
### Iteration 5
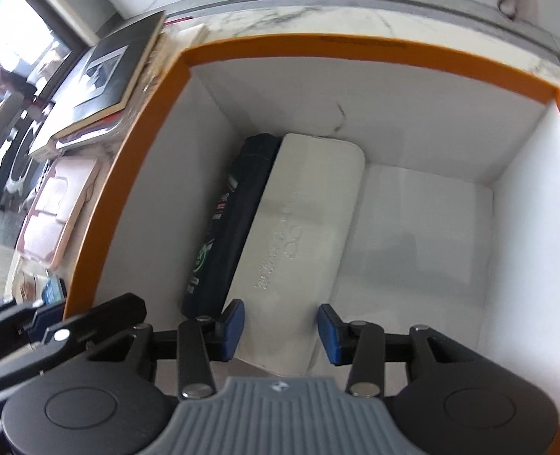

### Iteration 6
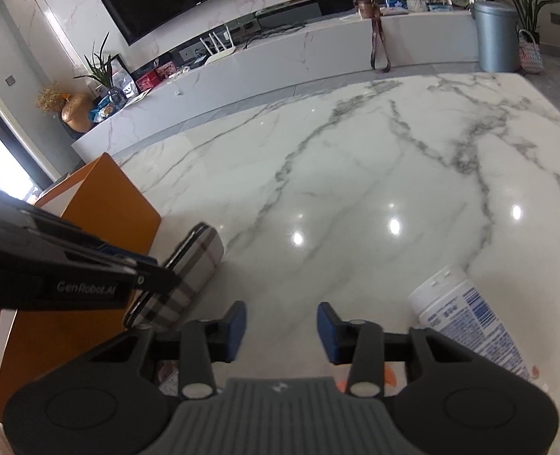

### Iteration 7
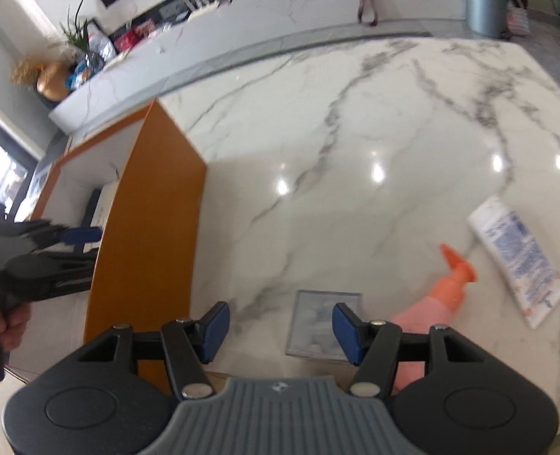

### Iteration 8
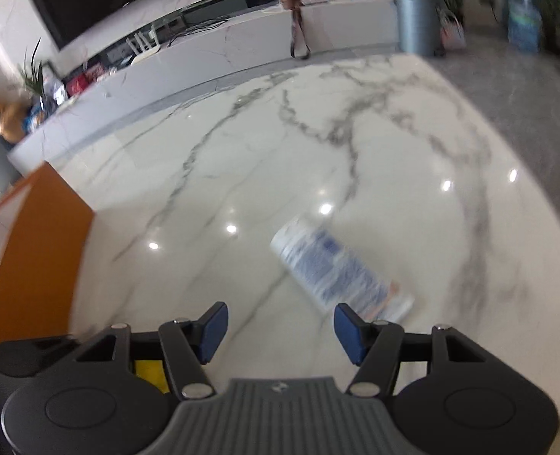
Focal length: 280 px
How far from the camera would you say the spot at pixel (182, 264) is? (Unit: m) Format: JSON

{"value_m": 0.266}

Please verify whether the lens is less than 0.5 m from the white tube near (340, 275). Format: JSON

{"value": true}

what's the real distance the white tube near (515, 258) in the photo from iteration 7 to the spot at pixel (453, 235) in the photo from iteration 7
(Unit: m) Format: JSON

{"value_m": 0.063}

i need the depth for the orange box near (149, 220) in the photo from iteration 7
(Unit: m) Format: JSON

{"value_m": 0.231}

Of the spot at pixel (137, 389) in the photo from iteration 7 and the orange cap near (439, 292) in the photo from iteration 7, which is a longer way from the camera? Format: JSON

{"value": "orange cap near (439, 292) in the photo from iteration 7"}

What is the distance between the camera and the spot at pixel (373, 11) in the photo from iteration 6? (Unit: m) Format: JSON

{"value_m": 1.113}

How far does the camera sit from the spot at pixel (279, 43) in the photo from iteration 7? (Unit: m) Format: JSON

{"value_m": 1.337}

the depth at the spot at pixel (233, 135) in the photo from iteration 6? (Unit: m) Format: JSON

{"value_m": 0.426}

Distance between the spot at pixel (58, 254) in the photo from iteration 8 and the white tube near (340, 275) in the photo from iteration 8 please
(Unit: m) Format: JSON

{"value_m": 0.323}

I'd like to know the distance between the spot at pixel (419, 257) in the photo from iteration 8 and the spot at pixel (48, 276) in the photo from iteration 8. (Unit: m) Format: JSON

{"value_m": 0.385}

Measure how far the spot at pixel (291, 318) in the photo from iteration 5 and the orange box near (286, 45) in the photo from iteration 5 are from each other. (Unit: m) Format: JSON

{"value_m": 0.149}

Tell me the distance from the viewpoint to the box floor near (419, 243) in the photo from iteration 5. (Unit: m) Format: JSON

{"value_m": 0.173}

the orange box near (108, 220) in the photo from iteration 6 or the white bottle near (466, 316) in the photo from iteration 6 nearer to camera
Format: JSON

{"value": "white bottle"}

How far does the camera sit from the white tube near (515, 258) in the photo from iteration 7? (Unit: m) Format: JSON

{"value_m": 0.167}

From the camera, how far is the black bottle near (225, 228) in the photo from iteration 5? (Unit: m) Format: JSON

{"value_m": 0.179}

